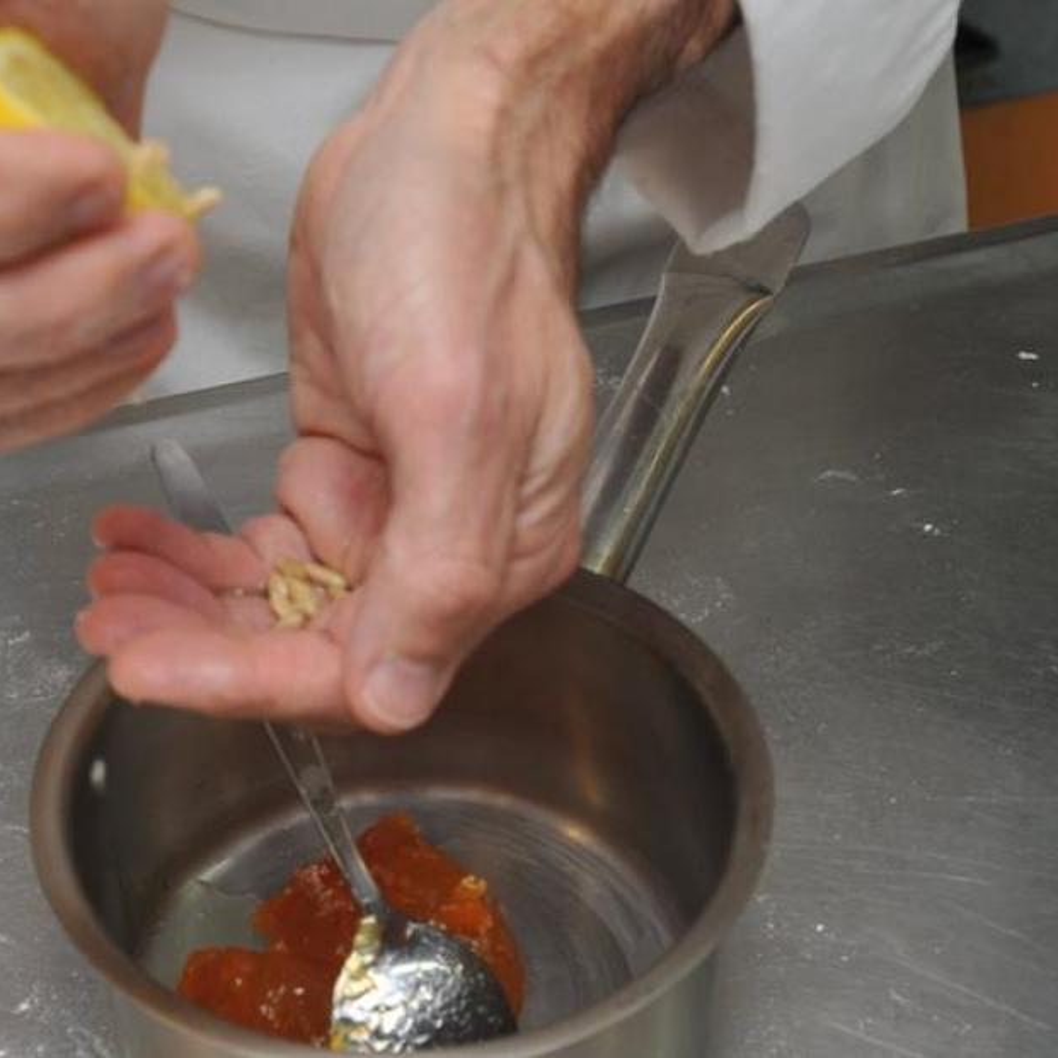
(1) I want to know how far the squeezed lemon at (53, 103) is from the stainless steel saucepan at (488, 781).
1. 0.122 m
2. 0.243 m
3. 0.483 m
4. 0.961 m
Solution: 2
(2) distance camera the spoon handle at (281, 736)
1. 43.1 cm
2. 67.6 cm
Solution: 2
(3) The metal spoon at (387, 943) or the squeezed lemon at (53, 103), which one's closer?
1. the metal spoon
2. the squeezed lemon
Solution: 2
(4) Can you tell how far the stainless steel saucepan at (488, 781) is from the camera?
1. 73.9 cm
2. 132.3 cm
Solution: 1
